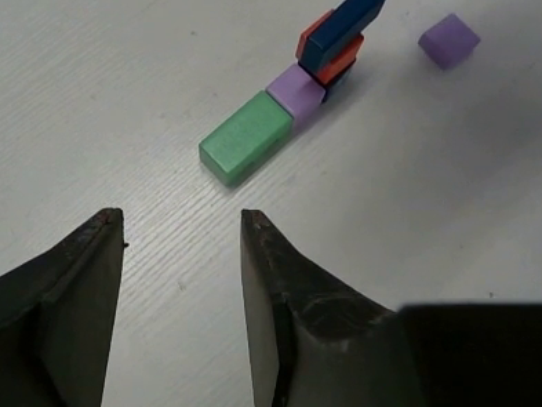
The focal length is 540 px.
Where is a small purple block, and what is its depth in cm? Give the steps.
Position in the image: (294, 88)
Endpoints: (278, 77), (313, 113)
Apparent size = sqrt((313 - 278)^2 + (113 - 77)^2) = 50 px
Physical size ≈ 3.4 cm
Depth = focal length * physical size / apparent size = 540 * 3.4 / 50 = 36.7 cm
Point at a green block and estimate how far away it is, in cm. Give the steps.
Position in the image: (242, 144)
Endpoints: (211, 170), (282, 109)
Apparent size = sqrt((282 - 211)^2 + (170 - 109)^2) = 94 px
Physical size ≈ 6.2 cm
Depth = focal length * physical size / apparent size = 540 * 6.2 / 94 = 35.6 cm
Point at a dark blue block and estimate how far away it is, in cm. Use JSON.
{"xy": [362, 8], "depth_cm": 31.7}
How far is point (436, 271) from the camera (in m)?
0.355
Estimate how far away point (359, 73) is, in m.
0.399
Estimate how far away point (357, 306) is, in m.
0.080
